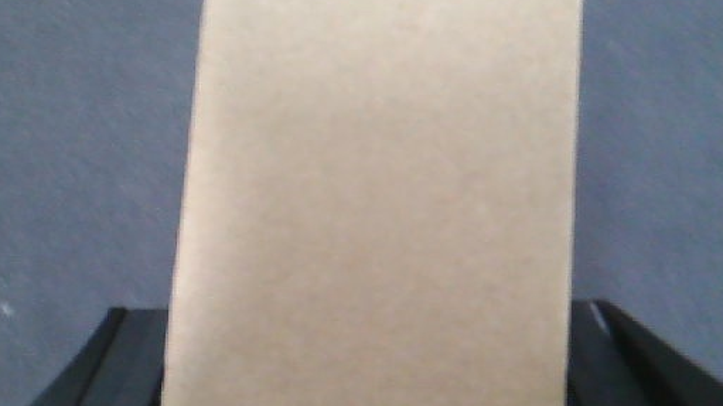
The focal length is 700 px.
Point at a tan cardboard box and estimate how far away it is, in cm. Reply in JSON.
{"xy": [379, 186], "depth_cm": 9.0}
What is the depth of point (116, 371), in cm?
9.1
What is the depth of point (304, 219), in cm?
8.9
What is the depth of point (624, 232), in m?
0.311
